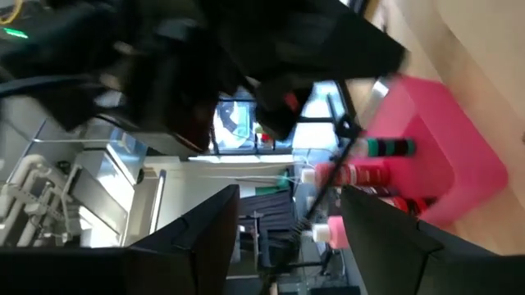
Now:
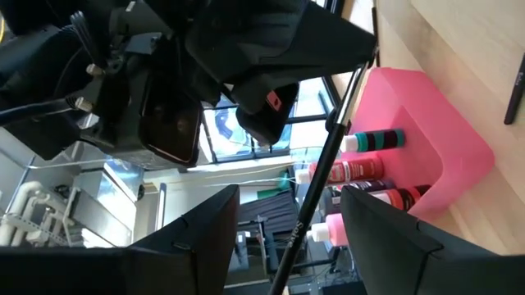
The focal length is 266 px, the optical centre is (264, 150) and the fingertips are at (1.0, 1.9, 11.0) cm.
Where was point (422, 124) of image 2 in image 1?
[437, 134]
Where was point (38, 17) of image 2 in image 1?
out of view
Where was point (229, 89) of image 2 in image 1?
[250, 83]
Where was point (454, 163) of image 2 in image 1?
[465, 176]
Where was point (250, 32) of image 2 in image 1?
[284, 30]
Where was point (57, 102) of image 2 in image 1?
[86, 78]
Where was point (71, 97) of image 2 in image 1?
[101, 75]
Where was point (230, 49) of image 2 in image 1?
[263, 45]
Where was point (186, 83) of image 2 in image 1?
[214, 74]
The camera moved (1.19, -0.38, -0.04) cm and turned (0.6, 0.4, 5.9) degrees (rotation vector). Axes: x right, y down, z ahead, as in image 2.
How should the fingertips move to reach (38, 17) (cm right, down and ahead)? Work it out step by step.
Match in image 1: out of view, so can't triangulate
Estimated depth ≈ 16.6 cm
Right of the camera ≈ -14.3 cm
Down from the camera ≈ -8.4 cm
Offset = (right, down, depth) − fingertips = (-14.3, -8.4, 16.6) − (1.0, 1.9, 11.0) = (-15.3, -10.3, 5.6) cm
Between the fingers? no
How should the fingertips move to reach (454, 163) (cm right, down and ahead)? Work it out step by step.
Match in image 1: (465, 176)
Lens distortion: small, but the point shifts too little to triangulate reliably
Estimated depth ≈ 26.5 cm
Right of the camera ≈ 19.1 cm
Down from the camera ≈ 1.3 cm
Offset = (right, down, depth) − fingertips = (19.1, 1.3, 26.5) − (1.0, 1.9, 11.0) = (18.1, -0.6, 15.5) cm
Between the fingers? no
